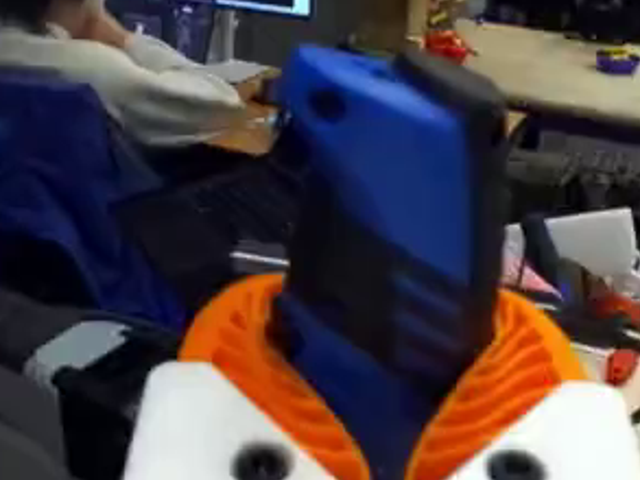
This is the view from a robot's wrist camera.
Seen from the camera, of the spot at pixel (x=252, y=51) and the spot at pixel (x=84, y=365) the further one is the spot at pixel (x=252, y=51).
Of the two, the spot at pixel (x=551, y=110) and the spot at pixel (x=601, y=20), the one nearest the camera is the spot at pixel (x=551, y=110).
The camera sees the spot at pixel (x=564, y=123) at a depth of 2.02 meters.
Ranking the spot at pixel (x=36, y=339) and the spot at pixel (x=271, y=182) by depth, the farther comes out as the spot at pixel (x=271, y=182).
